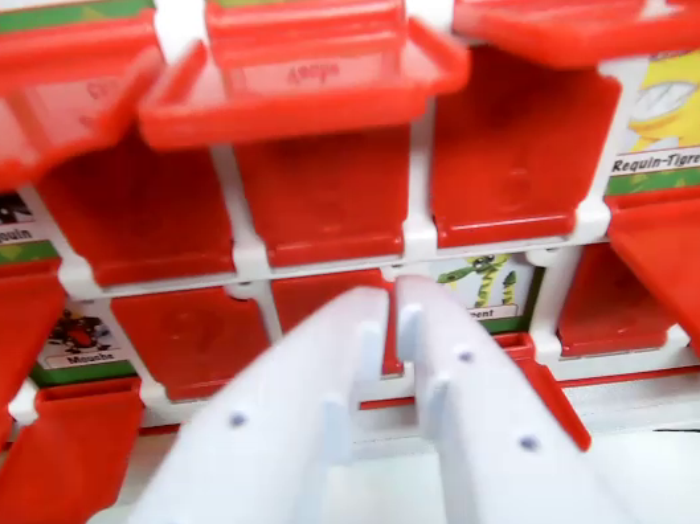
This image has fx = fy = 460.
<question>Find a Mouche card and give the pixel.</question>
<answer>(82, 342)</answer>
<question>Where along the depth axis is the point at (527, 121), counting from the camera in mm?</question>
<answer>72</answer>
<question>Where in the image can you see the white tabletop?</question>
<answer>(671, 454)</answer>
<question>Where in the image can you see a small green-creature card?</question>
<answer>(488, 282)</answer>
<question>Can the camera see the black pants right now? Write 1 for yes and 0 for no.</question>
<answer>0</answer>
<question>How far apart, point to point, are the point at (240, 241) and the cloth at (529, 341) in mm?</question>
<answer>not found</answer>
